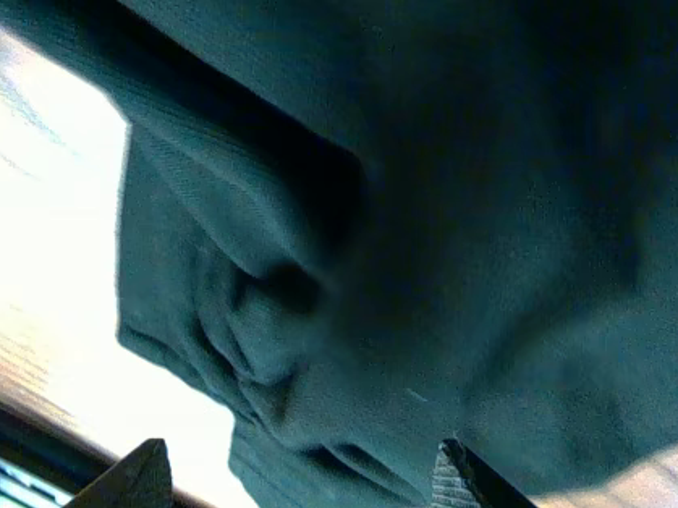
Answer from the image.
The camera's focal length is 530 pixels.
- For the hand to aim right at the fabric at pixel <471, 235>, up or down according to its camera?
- Up
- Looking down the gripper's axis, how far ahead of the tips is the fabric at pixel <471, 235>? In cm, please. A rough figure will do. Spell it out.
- Five centimetres
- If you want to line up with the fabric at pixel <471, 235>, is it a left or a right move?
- Right
